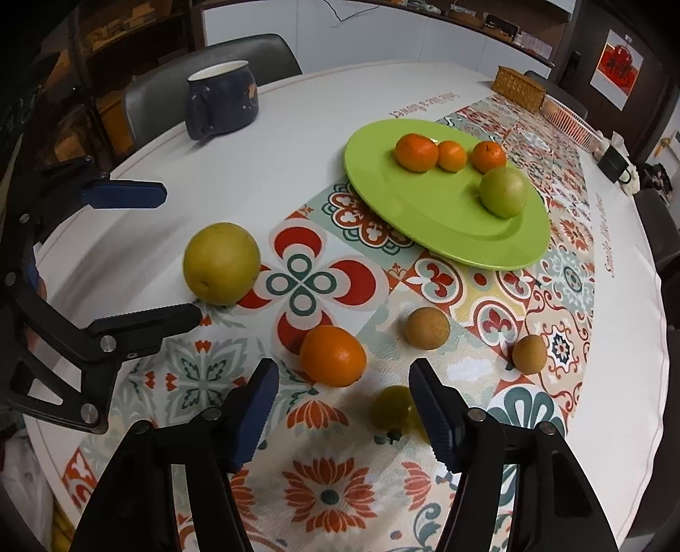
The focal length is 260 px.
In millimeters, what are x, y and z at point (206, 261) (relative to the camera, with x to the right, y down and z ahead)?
(-74, -17, 127)

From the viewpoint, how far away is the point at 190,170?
8.96 inches

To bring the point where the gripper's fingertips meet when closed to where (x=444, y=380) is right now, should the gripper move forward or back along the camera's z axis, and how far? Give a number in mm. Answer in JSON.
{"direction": "forward", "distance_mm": 20}

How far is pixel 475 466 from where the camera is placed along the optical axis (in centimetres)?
5.0

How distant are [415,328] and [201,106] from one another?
307 mm

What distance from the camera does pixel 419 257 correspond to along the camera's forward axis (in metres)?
0.19

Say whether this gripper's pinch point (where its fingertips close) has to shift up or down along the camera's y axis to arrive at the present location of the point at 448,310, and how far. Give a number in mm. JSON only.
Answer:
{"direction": "up", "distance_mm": 24}

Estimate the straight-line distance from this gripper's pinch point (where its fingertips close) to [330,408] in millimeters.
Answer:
32

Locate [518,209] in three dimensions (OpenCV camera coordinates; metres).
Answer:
(0.161, -0.077, 0.194)

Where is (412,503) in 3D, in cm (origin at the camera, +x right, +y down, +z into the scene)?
(4.0, 12.3, 11.2)

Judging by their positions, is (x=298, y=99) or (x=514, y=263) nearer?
(x=514, y=263)

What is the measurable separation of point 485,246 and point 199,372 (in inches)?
8.75

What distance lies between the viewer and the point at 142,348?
0.08 metres

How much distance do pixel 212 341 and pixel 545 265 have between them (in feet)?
0.96

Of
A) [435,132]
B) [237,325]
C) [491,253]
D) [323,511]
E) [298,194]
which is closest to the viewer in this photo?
[323,511]

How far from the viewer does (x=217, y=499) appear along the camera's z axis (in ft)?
0.13

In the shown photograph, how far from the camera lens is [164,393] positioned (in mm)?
130

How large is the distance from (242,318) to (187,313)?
58mm

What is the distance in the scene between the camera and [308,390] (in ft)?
0.47

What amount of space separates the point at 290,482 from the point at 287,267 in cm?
13.8

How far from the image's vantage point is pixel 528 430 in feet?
0.21

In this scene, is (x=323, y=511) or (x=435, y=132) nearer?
(x=323, y=511)

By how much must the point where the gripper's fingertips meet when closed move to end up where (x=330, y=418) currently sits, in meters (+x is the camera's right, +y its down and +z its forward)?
(-0.009, 0.034, 0.006)

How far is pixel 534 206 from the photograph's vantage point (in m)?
0.21

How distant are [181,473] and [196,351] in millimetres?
82

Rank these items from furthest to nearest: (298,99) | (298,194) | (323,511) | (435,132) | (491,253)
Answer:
1. (298,99)
2. (435,132)
3. (298,194)
4. (491,253)
5. (323,511)

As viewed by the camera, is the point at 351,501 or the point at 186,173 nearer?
the point at 351,501
